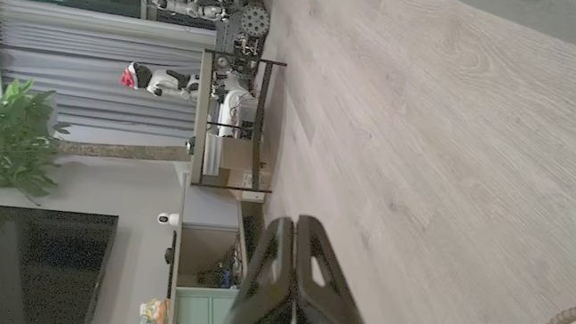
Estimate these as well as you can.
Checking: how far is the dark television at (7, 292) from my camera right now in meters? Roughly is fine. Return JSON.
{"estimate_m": 2.3}
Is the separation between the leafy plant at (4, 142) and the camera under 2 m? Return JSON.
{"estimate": false}
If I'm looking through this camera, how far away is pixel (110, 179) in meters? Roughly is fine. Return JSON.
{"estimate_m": 3.3}
